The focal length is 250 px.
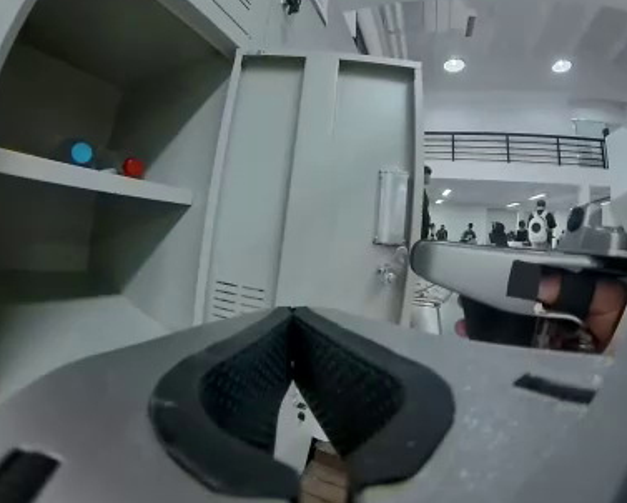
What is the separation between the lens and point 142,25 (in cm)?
20.9

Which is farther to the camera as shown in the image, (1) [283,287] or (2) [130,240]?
(2) [130,240]

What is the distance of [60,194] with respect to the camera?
377mm

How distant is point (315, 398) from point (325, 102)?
0.297 meters

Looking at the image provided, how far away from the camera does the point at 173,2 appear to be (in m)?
0.162

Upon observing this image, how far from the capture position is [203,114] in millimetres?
313

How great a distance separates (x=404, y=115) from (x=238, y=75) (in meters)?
0.228

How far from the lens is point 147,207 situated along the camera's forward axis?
366 mm

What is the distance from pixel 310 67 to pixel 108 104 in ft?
1.668

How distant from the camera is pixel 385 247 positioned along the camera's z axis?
0.304m

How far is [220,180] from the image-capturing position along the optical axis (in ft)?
0.943

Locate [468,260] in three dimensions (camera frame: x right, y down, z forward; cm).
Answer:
(8.5, 0.8, 13.2)

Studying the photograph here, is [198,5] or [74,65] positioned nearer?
[198,5]

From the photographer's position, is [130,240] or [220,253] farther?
[130,240]

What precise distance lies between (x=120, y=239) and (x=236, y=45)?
0.403 m

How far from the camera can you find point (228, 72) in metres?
0.291

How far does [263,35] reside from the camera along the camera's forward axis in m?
0.295

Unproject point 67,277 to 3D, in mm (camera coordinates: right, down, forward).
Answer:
(-501, 86, 395)

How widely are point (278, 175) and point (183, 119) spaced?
0.206m

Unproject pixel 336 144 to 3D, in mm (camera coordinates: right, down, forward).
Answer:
(31, -131, 291)

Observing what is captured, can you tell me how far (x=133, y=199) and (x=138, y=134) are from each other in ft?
0.441
